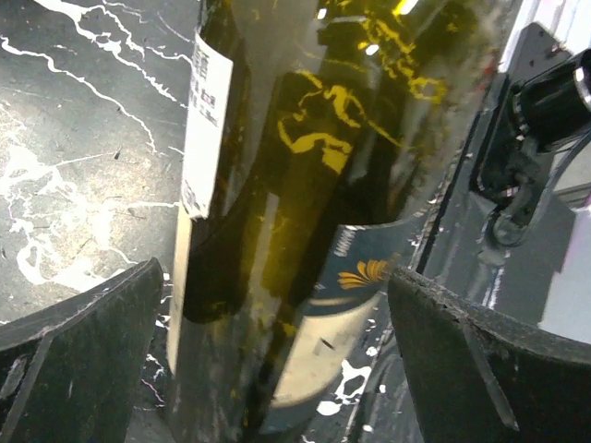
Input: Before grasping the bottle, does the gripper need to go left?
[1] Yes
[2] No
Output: [2] No
